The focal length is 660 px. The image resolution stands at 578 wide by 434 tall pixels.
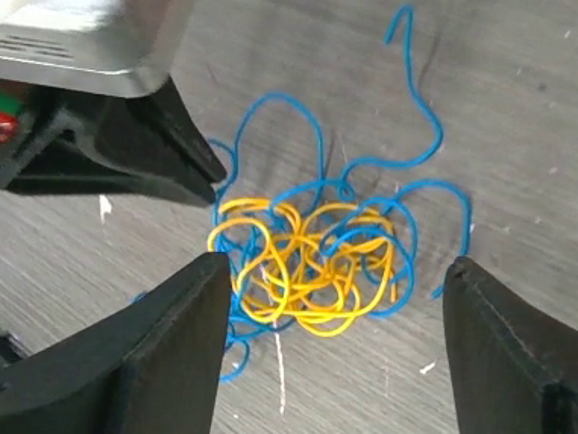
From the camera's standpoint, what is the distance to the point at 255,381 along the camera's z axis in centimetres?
30.1

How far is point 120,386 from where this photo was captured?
8.0 centimetres

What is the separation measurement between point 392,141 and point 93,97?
13.1 cm

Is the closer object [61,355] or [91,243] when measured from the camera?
[61,355]

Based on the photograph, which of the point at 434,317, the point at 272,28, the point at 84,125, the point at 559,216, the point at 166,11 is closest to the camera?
the point at 166,11

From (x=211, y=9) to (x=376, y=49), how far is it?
9.2 cm

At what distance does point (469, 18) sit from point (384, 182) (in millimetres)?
72

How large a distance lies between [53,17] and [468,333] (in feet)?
0.284

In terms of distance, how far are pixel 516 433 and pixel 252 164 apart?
0.228m

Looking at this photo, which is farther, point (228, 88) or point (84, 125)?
point (228, 88)

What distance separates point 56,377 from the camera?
0.264 ft

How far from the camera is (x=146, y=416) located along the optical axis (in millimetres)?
88

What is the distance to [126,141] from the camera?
8.06 inches

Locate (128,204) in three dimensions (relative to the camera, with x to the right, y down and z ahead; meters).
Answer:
(-0.081, -0.007, 0.344)

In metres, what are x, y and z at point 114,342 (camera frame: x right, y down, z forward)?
(-0.024, 0.018, 0.096)

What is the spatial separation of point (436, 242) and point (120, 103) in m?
0.129

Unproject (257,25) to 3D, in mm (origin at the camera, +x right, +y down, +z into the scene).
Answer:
(-14, -88, 299)

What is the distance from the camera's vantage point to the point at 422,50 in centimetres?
25.5

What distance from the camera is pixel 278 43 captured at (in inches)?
11.52

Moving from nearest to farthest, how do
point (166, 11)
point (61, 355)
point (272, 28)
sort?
point (61, 355) < point (166, 11) < point (272, 28)

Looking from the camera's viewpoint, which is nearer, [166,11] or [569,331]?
[569,331]

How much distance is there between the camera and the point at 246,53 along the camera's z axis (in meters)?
0.303

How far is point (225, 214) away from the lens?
11.89 inches
